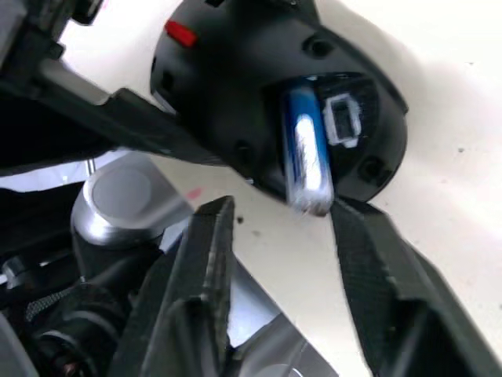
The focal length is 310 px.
What's the actual width across the battery? In m, please.

~0.014 m.

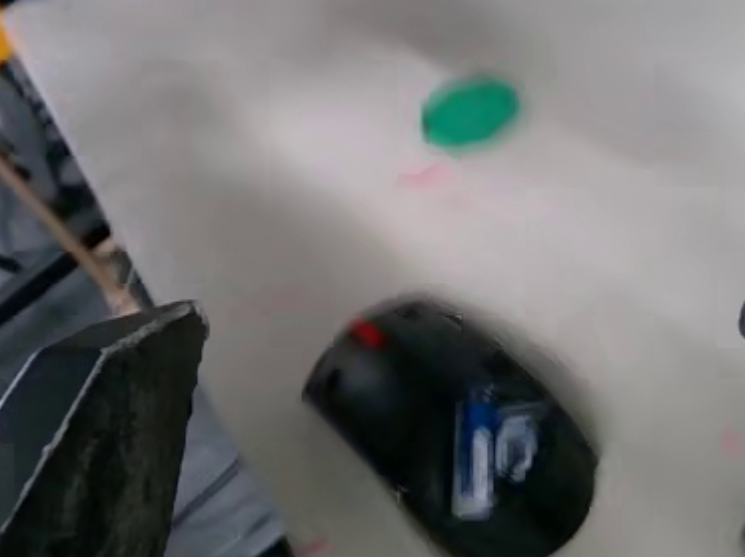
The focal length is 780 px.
What's the actual width across the green disc? In m, please.

~0.044 m.

